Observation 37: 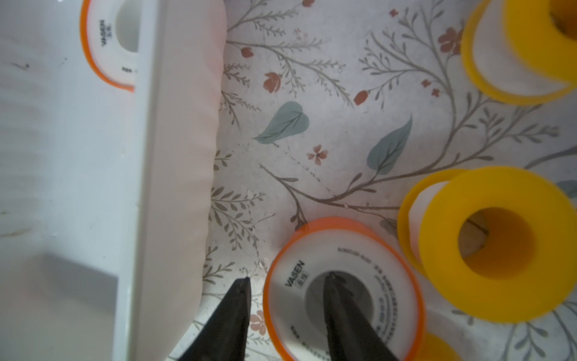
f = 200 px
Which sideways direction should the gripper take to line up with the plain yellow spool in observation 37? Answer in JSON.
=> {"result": "right"}
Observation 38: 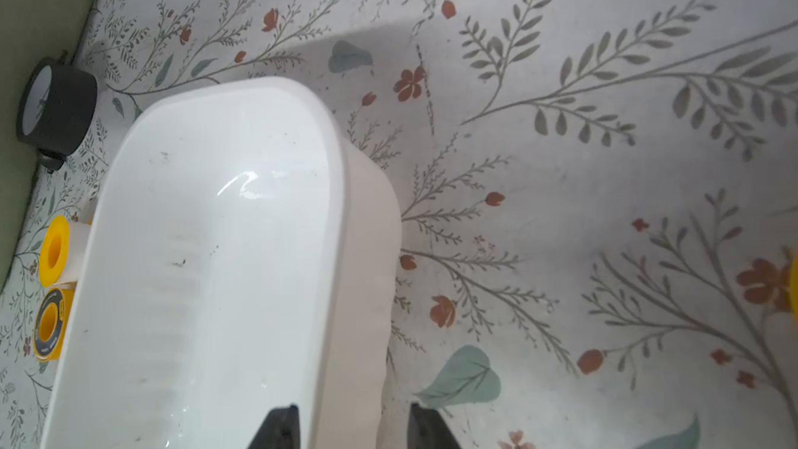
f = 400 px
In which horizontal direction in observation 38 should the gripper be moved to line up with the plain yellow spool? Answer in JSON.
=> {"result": "left"}
